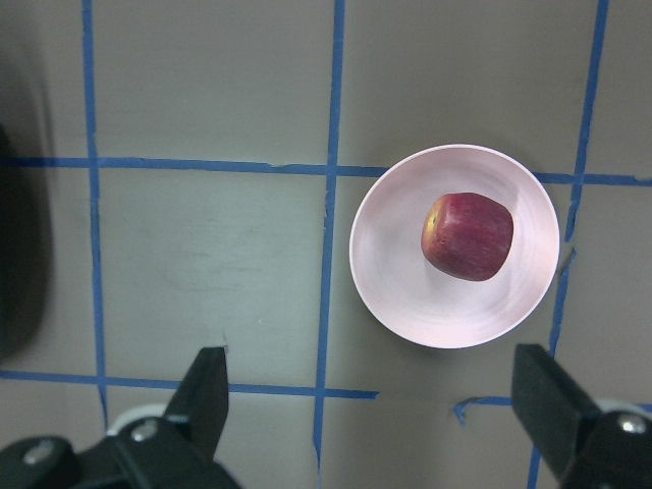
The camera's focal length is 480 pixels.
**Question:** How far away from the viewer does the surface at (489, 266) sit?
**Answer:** 40.1 cm.

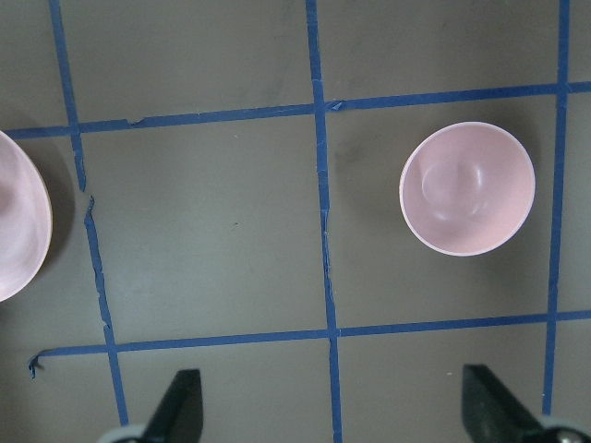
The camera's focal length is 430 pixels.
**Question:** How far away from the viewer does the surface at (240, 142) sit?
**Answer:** 42.4 cm.

